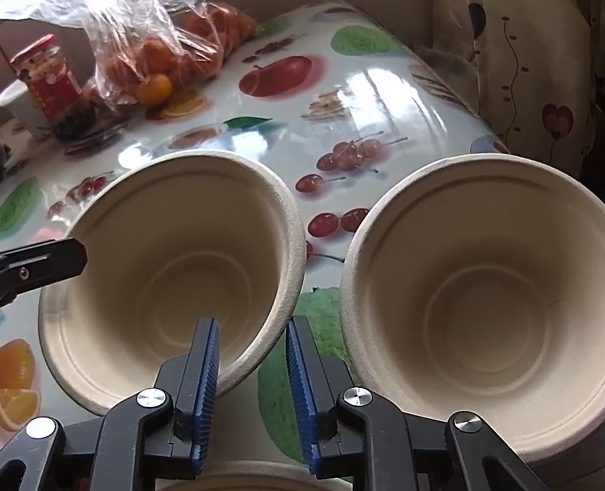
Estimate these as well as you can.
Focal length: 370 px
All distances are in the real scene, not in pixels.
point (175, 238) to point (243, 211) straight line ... 4.5 cm.
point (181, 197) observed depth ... 18.3 cm.
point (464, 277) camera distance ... 17.0 cm.
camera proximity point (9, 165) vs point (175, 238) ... Point (175, 238).
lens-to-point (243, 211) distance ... 17.5 cm.
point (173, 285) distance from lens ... 18.9 cm.
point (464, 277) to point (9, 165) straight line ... 56.4 cm.
